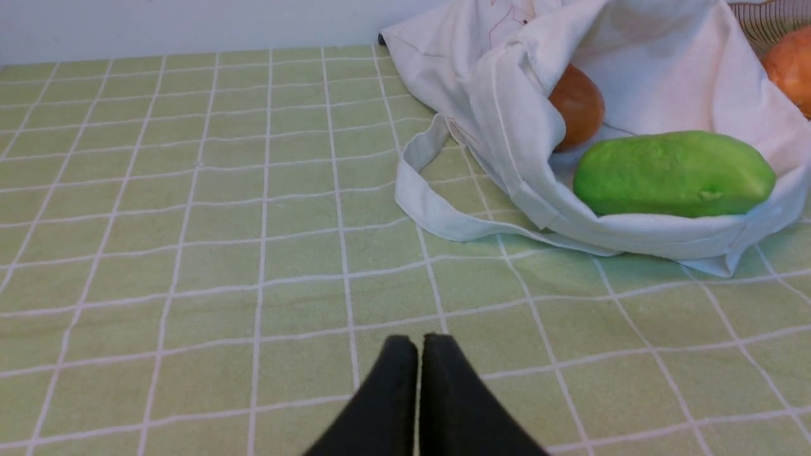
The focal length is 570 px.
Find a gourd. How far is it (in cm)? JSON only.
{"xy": [673, 174], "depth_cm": 28.1}
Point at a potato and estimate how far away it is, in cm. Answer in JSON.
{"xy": [577, 104], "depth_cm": 37.0}
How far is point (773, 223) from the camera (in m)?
0.300
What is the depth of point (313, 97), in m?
0.464
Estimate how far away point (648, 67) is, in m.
0.406
